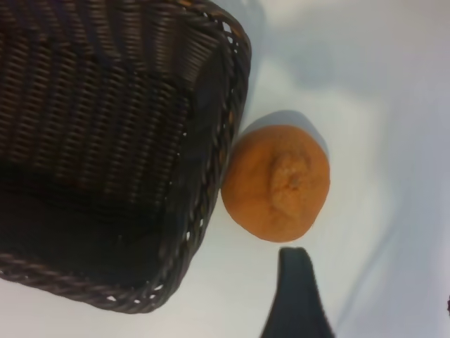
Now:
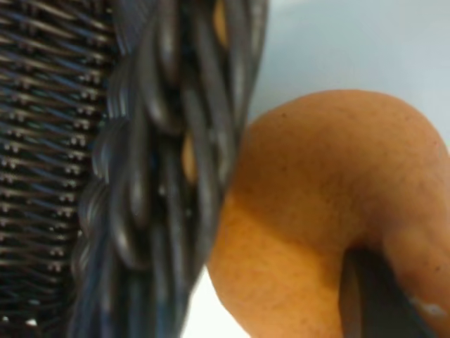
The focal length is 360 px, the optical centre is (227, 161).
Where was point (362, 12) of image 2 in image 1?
[291, 102]
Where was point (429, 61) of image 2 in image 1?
[322, 121]
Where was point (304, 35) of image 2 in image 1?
[269, 111]
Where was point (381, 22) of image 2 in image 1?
[299, 106]
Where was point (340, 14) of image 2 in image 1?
[283, 103]
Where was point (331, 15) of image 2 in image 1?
[279, 103]
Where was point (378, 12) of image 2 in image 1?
[298, 102]
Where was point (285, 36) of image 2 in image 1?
[262, 111]
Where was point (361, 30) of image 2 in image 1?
[291, 109]
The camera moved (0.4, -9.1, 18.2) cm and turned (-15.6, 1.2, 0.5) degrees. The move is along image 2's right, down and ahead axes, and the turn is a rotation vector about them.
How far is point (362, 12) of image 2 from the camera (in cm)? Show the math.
Match in image 1: (291, 102)
Lens distortion: small
With the camera's turn undone = (291, 102) rotated by (15.6, -1.2, -0.5) degrees = (287, -6)
Shift in x = 287 - 362 = -75 px
Pixels from centre = 287 - 227 = 60 px
Depth = (focal length * move right - pixels from centre * move ahead) / shift = (360 * 0.4 - 60 * 18.2) / (-75) = (144 - 1092) / (-75) = -948 / (-75) = 12.6 cm
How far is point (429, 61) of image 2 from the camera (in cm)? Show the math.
Match in image 1: (322, 121)
Lens distortion: small
With the camera's turn undone = (322, 121) rotated by (15.6, -1.2, -0.5) degrees = (320, 16)
Shift in x = 320 - 429 = -109 px
Pixels from centre = 320 - 227 = 93 px
Depth = (focal length * move right - pixels from centre * move ahead) / shift = (360 * 0.4 - 93 * 18.2) / (-109) = (144 - 1692.6) / (-109) = -1548.6 / (-109) = 14.2 cm
